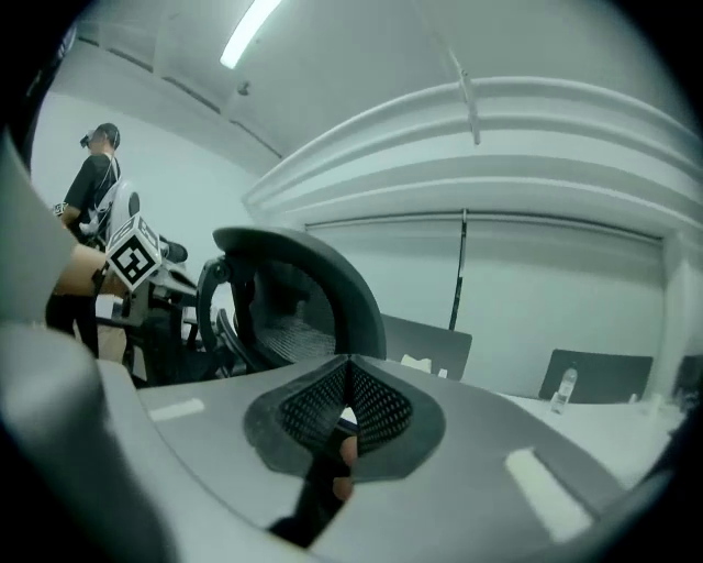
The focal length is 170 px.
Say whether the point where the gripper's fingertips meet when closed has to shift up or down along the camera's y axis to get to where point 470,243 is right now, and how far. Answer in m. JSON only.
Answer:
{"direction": "up", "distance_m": 0.277}

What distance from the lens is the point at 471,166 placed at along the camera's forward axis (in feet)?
2.52

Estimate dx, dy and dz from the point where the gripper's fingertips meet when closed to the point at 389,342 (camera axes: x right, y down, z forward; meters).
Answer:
(0.202, 0.291, 0.730)

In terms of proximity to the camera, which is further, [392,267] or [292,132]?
[292,132]

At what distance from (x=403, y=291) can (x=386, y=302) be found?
15.7cm

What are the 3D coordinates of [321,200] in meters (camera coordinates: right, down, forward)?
(-0.328, -0.806, 1.635)

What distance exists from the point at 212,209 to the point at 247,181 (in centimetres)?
66.8

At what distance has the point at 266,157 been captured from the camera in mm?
2159

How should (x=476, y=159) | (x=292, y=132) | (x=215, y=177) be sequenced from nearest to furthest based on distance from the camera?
(x=476, y=159) < (x=215, y=177) < (x=292, y=132)

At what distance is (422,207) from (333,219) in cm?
91.3

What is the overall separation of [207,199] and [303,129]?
5.439ft

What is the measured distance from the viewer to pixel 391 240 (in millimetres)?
1290

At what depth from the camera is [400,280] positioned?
1195 mm

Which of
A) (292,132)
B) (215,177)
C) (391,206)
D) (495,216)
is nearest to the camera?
(495,216)

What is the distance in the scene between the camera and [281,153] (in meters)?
2.32

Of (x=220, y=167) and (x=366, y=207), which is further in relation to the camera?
(x=220, y=167)

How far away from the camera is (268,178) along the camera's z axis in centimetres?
140.2

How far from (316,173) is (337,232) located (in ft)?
1.96

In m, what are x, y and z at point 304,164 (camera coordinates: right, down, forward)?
(-0.401, -0.950, 1.210)

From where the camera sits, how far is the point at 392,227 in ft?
4.28

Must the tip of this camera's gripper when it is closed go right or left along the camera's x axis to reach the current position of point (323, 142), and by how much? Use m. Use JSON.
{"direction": "left", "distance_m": 0.185}

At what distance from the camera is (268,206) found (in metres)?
2.06

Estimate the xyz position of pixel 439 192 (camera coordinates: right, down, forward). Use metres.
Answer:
(0.571, -0.554, 0.948)

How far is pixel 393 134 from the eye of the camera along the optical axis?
2.526ft

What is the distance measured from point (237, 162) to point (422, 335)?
9.800 ft

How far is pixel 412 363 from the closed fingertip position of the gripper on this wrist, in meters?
0.77

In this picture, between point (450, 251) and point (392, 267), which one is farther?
point (392, 267)
